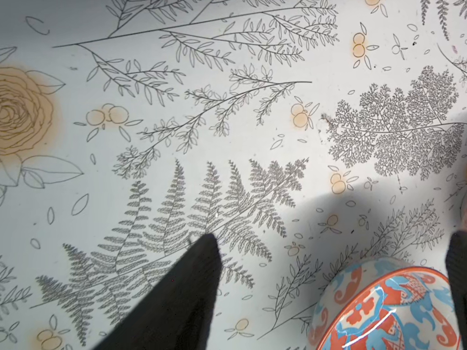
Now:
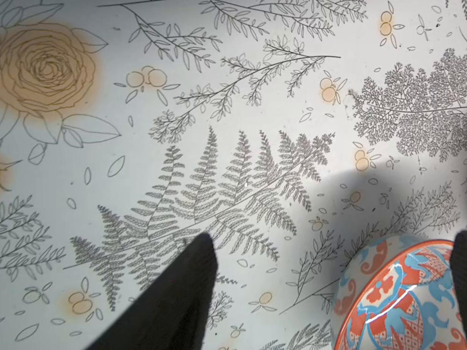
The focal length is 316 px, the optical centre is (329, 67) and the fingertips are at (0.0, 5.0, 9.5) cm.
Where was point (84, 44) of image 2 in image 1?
[41, 86]
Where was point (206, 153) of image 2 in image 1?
[173, 186]
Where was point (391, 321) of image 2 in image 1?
[372, 342]
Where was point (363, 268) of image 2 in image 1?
[337, 297]
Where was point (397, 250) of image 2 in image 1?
[372, 278]
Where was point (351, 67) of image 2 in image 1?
[323, 91]
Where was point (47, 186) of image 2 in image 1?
[9, 228]
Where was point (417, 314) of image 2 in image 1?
[399, 334]
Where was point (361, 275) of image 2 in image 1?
[334, 304]
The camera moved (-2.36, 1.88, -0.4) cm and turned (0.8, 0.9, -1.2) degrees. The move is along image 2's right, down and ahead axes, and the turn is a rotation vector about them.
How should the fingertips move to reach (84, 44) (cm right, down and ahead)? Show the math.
In image 1: (41, 86)
Lens distortion: small
Without the rotation = (41, 86) rotated by (-0.8, -0.9, 1.2) degrees = (31, 85)
Disparity in x = 31 − 84 = -53 px
Pixels from centre = 31 − 329 = -298 px
Depth = (focal length × move right − pixels from centre × move ahead) ÷ disparity = (316 × (-2.36) − (-298) × (-0.4)) ÷ (-53) = (-745.76 − 119.2) ÷ (-53) = -864.96 ÷ (-53) = 16.3 cm
Right of the camera = (x − centre x) × depth ÷ focal length = (84 − 329) × 16.3 ÷ 316 = -12.6 cm
Down from the camera = (y − centre y) × depth ÷ focal length = (44 − 67) × 16.3 ÷ 316 = -1.2 cm
From the fingertips = (right, down, depth) − fingertips = (-12.6, -1.2, 16.3) − (0.0, 5.0, 9.5) = (-12.6, -6.2, 6.8) cm
Would closing now pinch that exact spot? no
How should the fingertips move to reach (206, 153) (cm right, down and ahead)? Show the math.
In image 1: (173, 186)
Lens distortion: small
Without the rotation = (173, 186) rotated by (-0.8, -0.9, 1.2) degrees = (163, 189)
Disparity in x = 163 − 206 = -43 px
Pixels from centre = 163 − 329 = -166 px
Depth = (focal length × move right − pixels from centre × move ahead) ÷ disparity = (316 × (-2.36) − (-166) × (-0.4)) ÷ (-43) = (-745.76 − 66.4) ÷ (-43) = -812.16 ÷ (-43) = 18.9 cm
Right of the camera ≈ -7.4 cm
Down from the camera ≈ 4.8 cm
From the fingertips = (right, down, depth) − fingertips = (-7.4, 4.8, 18.9) − (0.0, 5.0, 9.5) = (-7.4, -0.2, 9.4) cm
Would closing now pinch that exact spot? no
